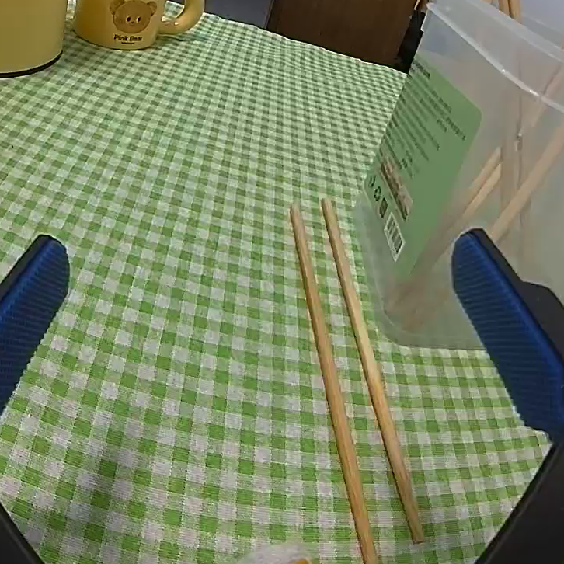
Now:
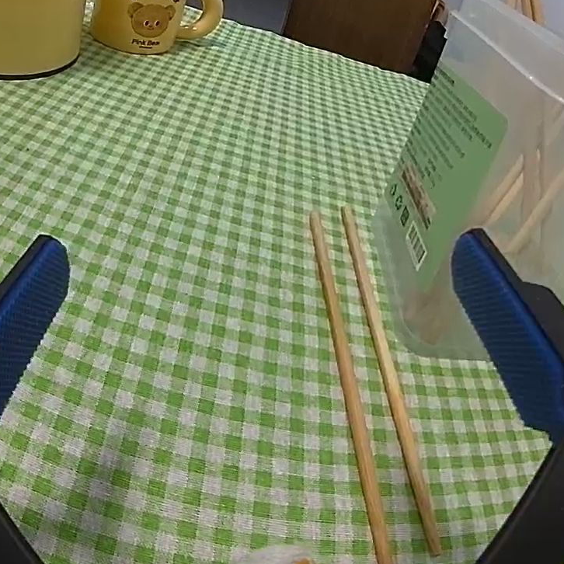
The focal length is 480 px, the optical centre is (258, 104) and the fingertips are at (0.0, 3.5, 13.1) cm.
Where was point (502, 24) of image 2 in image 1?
[476, 18]
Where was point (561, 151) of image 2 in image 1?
[539, 143]
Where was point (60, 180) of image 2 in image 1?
[44, 176]
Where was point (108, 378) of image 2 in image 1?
[93, 370]
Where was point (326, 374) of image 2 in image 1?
[307, 364]
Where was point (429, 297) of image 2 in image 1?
[410, 288]
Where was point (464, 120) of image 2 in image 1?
[439, 113]
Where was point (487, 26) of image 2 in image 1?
[462, 20]
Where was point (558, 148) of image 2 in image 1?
[536, 140]
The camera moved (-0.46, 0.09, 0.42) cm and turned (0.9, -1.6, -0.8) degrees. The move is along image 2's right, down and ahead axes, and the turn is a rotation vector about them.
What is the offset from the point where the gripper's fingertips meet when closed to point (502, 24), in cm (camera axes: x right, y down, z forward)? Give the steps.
Same point in image 1: (476, 18)
Lens distortion: too large to triangulate
Estimated depth ≈ 20.6 cm
Right of the camera ≈ 11.7 cm
Down from the camera ≈ -3.8 cm
From the fingertips = (right, down, depth) − fingertips = (11.7, -3.8, 20.6) − (0.0, 3.5, 13.1) = (11.7, -7.3, 7.5) cm
Would closing now pinch that exact spot? no
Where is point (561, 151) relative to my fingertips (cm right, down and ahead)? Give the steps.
Same point in image 1: (539, 143)
Lens distortion: too large to triangulate
Estimated depth ≈ 16.6 cm
Right of the camera ≈ 12.3 cm
Down from the camera ≈ 1.9 cm
From the fingertips = (right, down, depth) − fingertips = (12.3, 1.9, 16.6) − (0.0, 3.5, 13.1) = (12.3, -1.6, 3.5) cm
Would closing now pinch that exact spot? no
